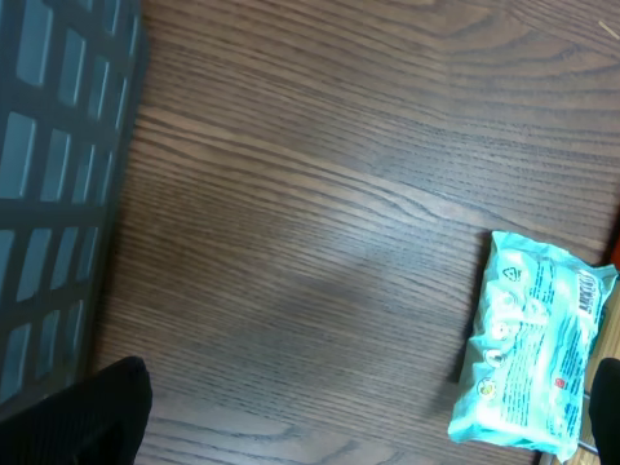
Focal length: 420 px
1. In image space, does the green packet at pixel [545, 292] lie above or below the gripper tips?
Above.
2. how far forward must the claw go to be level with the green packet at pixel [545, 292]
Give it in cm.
14 cm.
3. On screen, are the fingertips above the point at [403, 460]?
Yes.
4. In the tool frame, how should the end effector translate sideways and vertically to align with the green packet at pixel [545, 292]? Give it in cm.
Right: 11 cm, then down: 7 cm.
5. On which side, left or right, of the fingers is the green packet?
Right.
